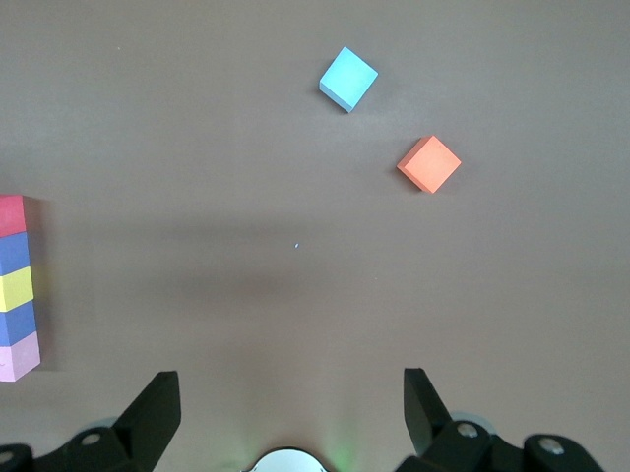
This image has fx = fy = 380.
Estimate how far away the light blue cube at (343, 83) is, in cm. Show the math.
Physical size ~ 6.7 cm
Edge pixels: (332, 99), (361, 60)
Size in the image = sqrt((361 - 332)**2 + (99 - 60)**2) = 49 px
Depth = focal length * physical size / size in the image = 380 * 6.7 / 49 = 52.0 cm
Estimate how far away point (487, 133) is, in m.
0.60
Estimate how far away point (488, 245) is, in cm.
63.8
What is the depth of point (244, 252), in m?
0.64
